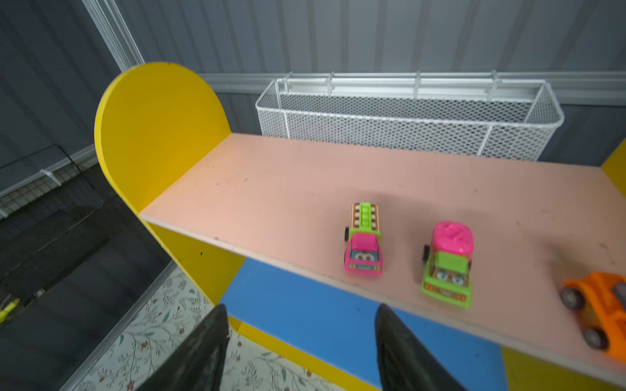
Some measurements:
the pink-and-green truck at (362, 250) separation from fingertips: 9cm.
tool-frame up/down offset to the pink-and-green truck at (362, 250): Down 3cm.
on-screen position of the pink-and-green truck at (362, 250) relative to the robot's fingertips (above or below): Above.
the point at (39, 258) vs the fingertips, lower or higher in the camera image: Higher.
